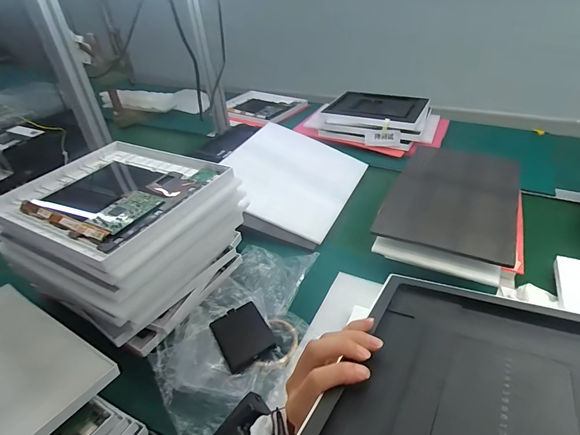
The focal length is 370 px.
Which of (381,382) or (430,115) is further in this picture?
(430,115)

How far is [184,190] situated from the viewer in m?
0.61

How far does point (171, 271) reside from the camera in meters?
0.58

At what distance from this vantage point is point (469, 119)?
51.23 inches

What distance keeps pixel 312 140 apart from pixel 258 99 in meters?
0.48

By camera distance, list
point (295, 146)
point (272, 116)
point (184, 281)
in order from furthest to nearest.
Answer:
point (272, 116) > point (295, 146) > point (184, 281)

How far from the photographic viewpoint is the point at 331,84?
2421 mm

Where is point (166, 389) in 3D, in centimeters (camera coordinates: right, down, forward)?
(-18.3, 25.7, 56.8)

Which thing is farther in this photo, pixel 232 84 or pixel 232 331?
pixel 232 84

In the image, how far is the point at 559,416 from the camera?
23.3 centimetres

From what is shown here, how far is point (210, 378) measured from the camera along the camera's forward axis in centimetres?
56.9

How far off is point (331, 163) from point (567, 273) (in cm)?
74.1

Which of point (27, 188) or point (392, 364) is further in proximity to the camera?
point (27, 188)

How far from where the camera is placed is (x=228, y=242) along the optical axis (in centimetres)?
71.0

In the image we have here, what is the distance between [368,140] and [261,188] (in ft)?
1.39

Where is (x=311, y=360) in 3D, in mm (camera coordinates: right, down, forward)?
(18, 116, 298)

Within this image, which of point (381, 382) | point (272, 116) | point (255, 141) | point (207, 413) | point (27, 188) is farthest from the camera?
point (272, 116)

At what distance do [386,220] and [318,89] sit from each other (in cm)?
186.1

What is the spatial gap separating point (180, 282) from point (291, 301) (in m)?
0.19

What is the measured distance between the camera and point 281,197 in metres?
0.85

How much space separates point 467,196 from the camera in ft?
2.28

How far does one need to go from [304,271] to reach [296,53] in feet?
5.63

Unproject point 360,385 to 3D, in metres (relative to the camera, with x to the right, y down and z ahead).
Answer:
(0.055, 0.130, 0.281)
